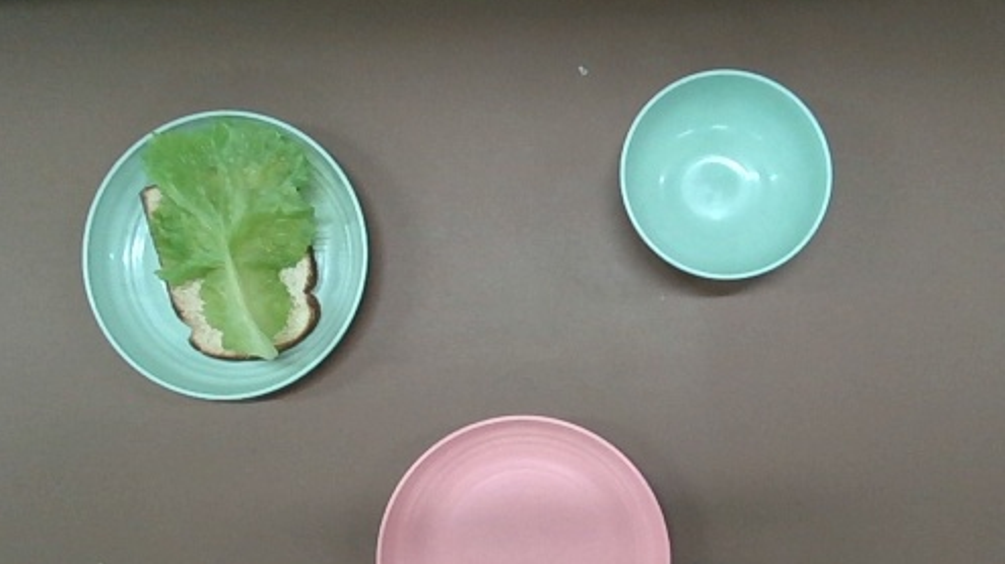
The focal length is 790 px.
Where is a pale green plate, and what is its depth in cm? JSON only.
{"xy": [114, 291], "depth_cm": 54.6}
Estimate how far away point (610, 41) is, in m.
0.559
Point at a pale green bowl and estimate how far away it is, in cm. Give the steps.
Pixel: (727, 173)
Opposite edges: (633, 128), (820, 221)
Apparent size = sqrt((820 - 633)^2 + (221 - 128)^2) = 209 px
True size ≈ 13.7 cm
Depth = focal length * true size / apparent size = 790 * 13.7 / 209 = 51.8 cm
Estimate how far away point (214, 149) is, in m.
0.537
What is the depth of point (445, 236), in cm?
55.9
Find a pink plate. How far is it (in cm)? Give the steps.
Pixel: (524, 558)
Opposite edges: (378, 561), (668, 561)
Apparent size = 668 - 378 = 290 px
True size ≈ 19.7 cm
Depth = focal length * true size / apparent size = 790 * 19.7 / 290 = 53.7 cm
